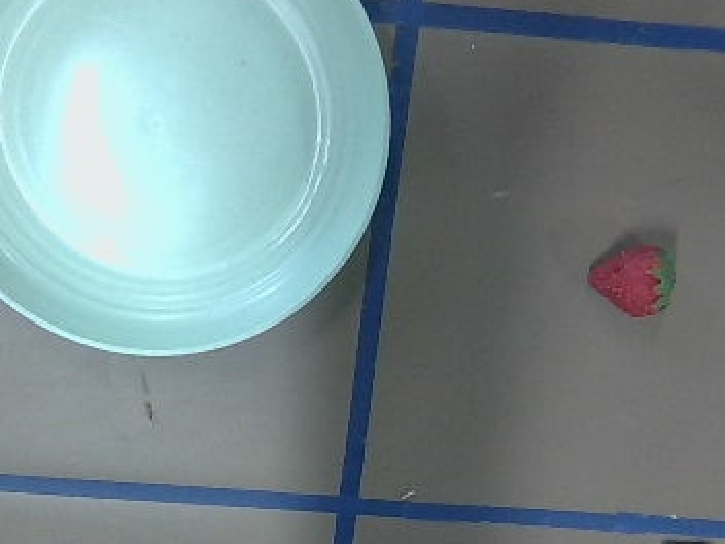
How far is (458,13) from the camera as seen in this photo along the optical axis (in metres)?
0.42

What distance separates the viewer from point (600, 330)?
46.6 centimetres

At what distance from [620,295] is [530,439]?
0.09 meters

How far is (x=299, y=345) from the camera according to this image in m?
0.46

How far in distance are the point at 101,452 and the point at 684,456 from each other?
0.29 m

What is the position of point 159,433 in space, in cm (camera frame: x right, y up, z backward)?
(-9.9, -7.9, -46.3)

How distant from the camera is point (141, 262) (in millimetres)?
430

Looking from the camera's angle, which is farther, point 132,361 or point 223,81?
point 132,361

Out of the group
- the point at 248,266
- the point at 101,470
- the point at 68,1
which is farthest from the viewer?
the point at 101,470

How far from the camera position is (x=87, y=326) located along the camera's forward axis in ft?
1.38

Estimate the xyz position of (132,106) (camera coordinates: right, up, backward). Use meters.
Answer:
(-0.099, 0.071, -0.413)

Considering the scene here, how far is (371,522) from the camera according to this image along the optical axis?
19.15 inches

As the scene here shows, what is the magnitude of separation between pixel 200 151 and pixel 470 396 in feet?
0.57

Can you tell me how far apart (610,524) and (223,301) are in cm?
23.2

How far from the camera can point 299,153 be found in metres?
0.42

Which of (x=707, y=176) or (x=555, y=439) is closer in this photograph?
(x=707, y=176)

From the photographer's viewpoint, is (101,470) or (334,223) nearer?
(334,223)

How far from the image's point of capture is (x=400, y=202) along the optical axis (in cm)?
44.0

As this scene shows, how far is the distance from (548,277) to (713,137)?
0.307 ft

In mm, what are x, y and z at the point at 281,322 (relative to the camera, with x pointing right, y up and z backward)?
(-38, -24, -451)

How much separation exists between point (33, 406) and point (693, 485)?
33.1cm

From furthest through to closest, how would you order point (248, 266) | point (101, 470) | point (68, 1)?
point (101, 470) → point (248, 266) → point (68, 1)

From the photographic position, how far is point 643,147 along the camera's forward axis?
1.449 ft
